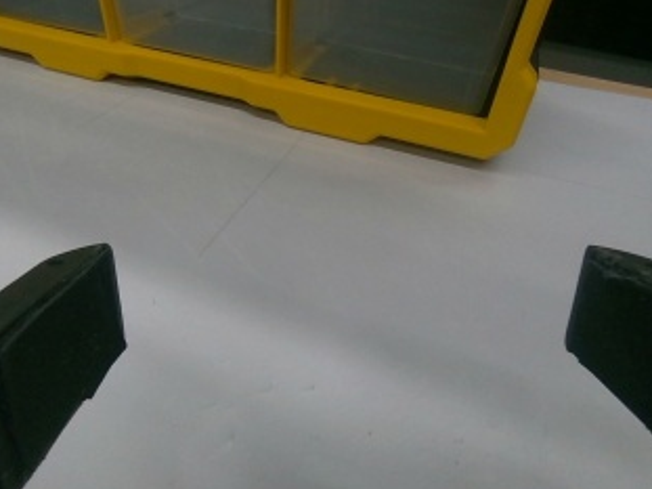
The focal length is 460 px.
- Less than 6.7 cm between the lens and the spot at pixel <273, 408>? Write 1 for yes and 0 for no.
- 0
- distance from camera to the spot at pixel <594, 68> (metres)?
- approx. 1.30 m
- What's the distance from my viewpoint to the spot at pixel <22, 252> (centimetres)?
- approx. 18 cm
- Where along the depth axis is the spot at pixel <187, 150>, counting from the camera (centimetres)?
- approx. 25 cm
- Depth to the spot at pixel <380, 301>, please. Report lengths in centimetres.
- approx. 18 cm
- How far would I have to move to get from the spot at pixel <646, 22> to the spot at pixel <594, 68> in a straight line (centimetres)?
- approx. 15 cm
